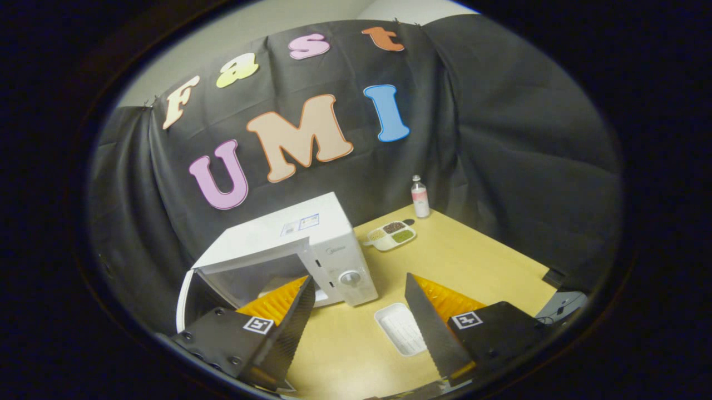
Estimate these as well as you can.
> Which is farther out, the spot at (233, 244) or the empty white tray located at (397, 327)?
The spot at (233, 244) sits farther back.
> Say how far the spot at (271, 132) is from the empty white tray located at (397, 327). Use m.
My estimate is 0.813 metres.
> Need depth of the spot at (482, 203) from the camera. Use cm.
The depth is 80.8 centimetres.
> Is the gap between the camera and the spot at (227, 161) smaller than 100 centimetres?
yes
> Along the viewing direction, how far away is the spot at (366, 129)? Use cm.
About 68.5 centimetres from the camera.
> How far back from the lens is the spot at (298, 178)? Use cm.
Somewhere near 68.9 centimetres.
